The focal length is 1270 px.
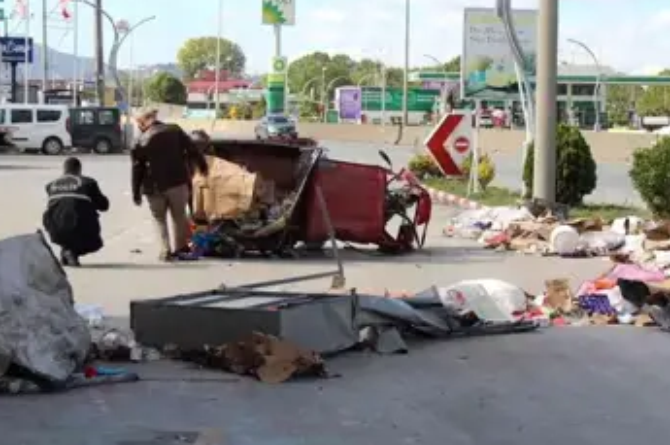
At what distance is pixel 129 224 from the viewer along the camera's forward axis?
19405mm

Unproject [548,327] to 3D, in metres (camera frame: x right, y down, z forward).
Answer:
(1.71, 0.84, 10.14)

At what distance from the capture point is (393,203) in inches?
612

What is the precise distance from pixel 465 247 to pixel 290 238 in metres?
2.89

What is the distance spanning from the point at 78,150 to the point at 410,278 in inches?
1671

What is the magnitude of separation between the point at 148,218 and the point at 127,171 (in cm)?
1751

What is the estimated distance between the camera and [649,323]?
10.2 m

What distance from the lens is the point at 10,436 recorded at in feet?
21.6

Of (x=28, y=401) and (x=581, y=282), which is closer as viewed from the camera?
(x=28, y=401)

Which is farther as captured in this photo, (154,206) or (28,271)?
(154,206)

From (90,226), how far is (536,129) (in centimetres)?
785

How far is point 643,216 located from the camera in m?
19.9

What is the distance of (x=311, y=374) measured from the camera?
812 cm

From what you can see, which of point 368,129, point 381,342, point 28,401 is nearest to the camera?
point 28,401

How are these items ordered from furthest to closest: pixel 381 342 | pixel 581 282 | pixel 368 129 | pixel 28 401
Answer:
pixel 368 129 → pixel 581 282 → pixel 381 342 → pixel 28 401

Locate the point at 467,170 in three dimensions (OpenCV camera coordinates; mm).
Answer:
(2904, -1153, 27859)

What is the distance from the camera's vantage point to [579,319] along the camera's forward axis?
1045cm

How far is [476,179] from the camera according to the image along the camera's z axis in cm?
2591

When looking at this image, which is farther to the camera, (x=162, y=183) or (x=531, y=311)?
(x=162, y=183)

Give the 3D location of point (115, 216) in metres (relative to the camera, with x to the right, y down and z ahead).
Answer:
(-3.59, -0.10, 20.89)

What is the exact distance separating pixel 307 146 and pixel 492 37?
78.4 feet

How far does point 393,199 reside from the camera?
1559 centimetres

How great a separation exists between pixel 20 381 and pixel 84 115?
47140 mm
